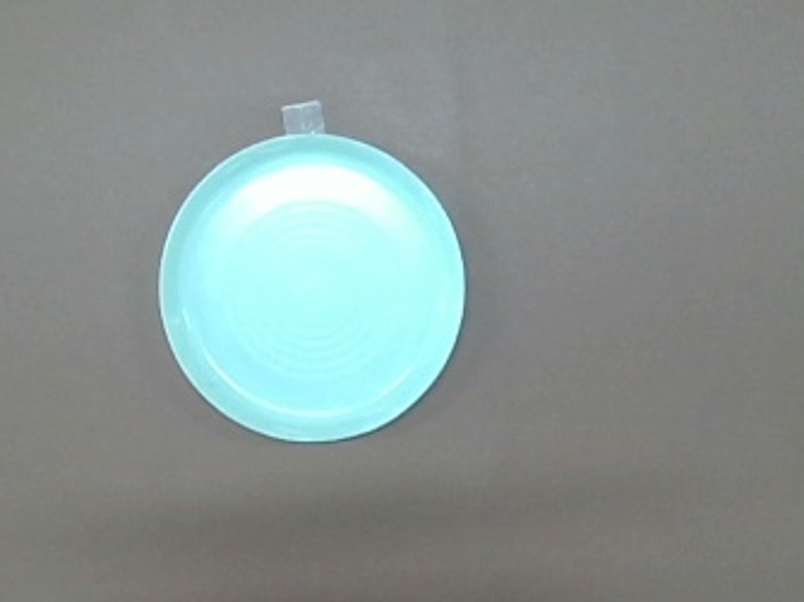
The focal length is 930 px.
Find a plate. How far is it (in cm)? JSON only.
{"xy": [313, 272], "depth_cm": 56.9}
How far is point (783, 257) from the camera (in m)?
0.562
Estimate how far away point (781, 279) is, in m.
0.564
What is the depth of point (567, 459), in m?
0.584
